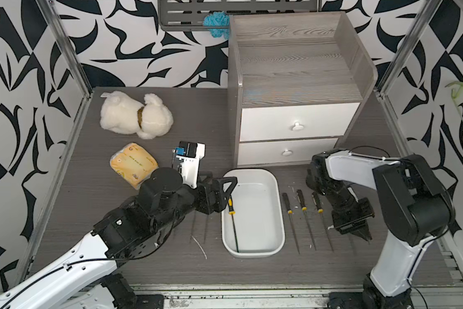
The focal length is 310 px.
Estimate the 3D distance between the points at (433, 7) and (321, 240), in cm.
79.3
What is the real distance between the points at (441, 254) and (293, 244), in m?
0.399
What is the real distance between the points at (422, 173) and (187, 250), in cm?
59.9
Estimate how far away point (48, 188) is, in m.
1.009
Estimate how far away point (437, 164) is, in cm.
97.1
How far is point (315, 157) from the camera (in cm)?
75.6
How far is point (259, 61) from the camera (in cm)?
85.2
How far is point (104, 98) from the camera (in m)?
1.024
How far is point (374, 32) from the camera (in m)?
1.084
